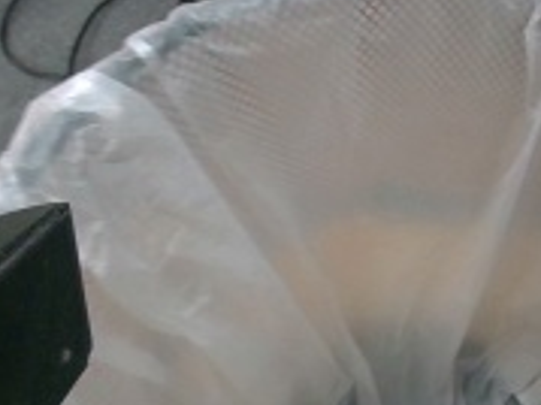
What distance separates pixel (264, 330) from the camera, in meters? 0.247
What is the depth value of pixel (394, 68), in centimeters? 21.6
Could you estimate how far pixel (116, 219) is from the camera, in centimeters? 18.2
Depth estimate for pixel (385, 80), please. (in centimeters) 22.0
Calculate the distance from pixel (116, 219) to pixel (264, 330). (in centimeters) 8.7
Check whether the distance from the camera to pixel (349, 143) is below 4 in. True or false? false
